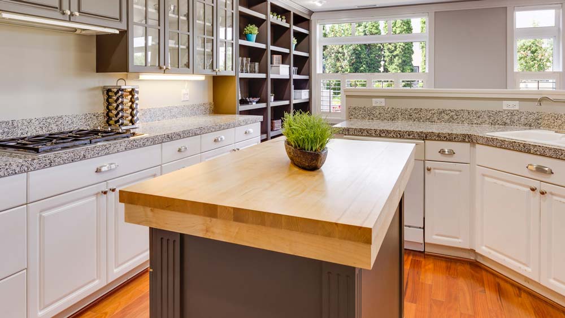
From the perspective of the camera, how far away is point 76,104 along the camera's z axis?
272cm

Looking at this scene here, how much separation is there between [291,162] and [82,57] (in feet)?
6.59

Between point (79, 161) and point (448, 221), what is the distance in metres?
2.36

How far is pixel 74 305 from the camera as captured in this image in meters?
2.15

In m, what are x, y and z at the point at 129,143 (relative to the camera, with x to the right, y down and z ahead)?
(-0.90, -0.09, 2.35)

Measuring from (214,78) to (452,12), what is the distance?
137 inches

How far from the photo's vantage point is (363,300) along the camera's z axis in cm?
106

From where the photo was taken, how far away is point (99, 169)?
2.17 meters

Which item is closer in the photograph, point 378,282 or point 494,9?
point 378,282

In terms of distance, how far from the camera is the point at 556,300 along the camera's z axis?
7.30 feet

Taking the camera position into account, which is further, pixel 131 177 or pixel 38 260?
pixel 131 177

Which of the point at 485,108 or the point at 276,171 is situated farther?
the point at 485,108

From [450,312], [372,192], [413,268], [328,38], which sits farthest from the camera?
[328,38]

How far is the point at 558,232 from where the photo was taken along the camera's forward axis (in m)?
2.13

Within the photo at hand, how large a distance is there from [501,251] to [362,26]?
14.6 ft

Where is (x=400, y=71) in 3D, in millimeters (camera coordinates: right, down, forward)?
(1759, -1307, 5992)

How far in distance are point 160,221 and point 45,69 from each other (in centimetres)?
199

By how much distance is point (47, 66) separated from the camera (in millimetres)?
2514

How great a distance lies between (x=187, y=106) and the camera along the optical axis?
3.92 metres

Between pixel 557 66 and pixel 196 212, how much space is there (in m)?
5.88

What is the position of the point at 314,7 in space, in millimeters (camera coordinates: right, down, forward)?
(467, -2177, 5770)

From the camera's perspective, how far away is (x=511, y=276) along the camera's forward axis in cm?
253

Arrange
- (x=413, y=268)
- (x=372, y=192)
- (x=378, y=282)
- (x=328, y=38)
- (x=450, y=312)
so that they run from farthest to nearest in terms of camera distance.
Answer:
(x=328, y=38)
(x=413, y=268)
(x=450, y=312)
(x=378, y=282)
(x=372, y=192)
